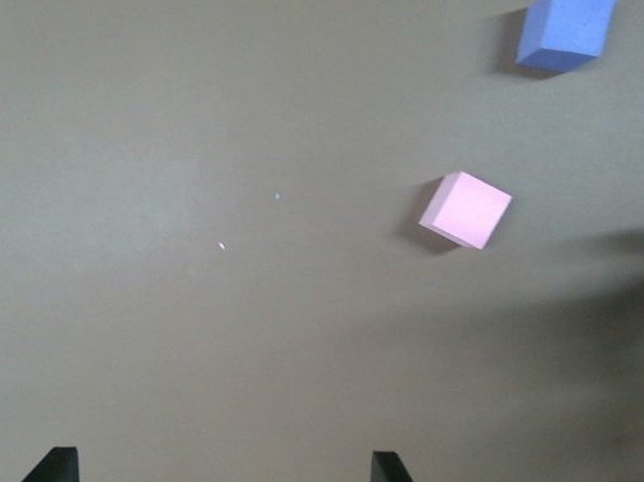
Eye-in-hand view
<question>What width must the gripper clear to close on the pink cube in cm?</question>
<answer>7</answer>
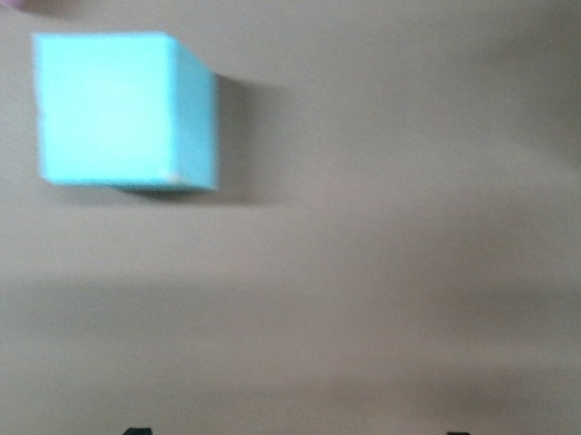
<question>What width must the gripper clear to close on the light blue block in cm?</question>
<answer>8</answer>
